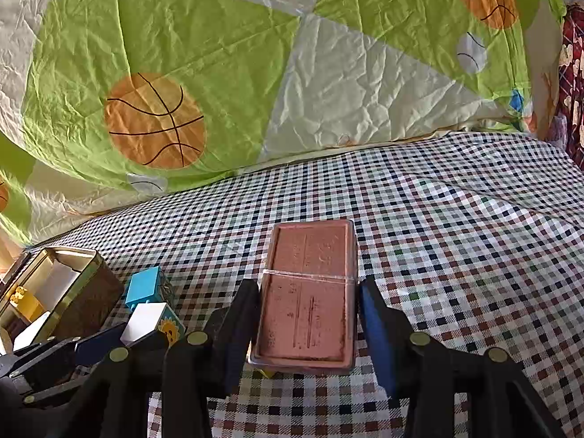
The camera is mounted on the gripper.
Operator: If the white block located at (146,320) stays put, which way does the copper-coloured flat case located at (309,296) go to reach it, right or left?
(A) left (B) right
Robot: A
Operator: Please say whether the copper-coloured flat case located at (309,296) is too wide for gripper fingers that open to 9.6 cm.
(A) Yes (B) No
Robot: B
